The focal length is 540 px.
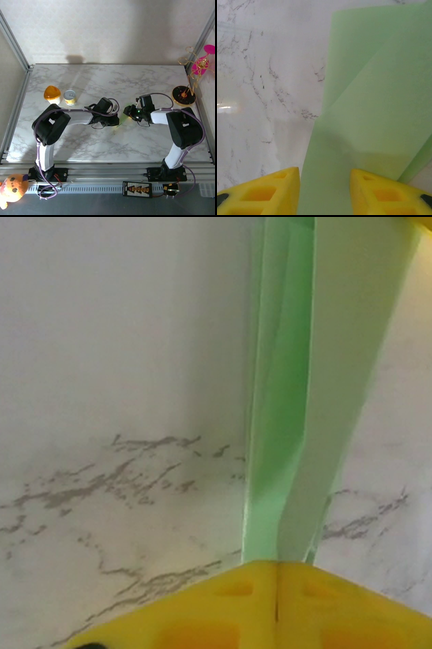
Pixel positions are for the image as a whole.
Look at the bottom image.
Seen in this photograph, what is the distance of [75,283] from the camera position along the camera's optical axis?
75mm

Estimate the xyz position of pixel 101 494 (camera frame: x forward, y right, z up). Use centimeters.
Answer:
(8.3, -1.7, -0.9)

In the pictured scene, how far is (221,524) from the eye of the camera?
0.096 m

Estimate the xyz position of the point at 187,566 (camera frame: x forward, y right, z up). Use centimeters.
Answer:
(9.4, -0.5, -2.3)

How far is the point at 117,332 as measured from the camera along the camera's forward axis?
0.262 feet

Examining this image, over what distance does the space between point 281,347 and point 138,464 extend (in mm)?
32

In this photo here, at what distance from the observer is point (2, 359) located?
0.072 metres

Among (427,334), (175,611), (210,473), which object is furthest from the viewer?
(427,334)

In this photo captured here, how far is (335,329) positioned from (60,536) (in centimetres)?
6.0

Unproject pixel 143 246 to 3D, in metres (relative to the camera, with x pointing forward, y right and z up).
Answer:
(0.079, -0.010, 0.027)

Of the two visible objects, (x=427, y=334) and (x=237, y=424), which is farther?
(x=427, y=334)

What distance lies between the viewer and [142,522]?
0.088m

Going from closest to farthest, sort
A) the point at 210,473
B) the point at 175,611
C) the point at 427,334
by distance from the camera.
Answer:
the point at 175,611
the point at 210,473
the point at 427,334

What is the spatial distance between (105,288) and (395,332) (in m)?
0.064

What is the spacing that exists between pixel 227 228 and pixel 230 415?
31 millimetres

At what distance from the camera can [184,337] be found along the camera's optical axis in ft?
0.281

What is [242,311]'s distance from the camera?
9.0 cm

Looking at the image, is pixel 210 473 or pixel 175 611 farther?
pixel 210 473

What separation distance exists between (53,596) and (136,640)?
0.022m

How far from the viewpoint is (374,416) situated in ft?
0.370

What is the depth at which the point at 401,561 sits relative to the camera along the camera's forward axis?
0.418ft

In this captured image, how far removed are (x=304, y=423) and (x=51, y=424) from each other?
0.147ft
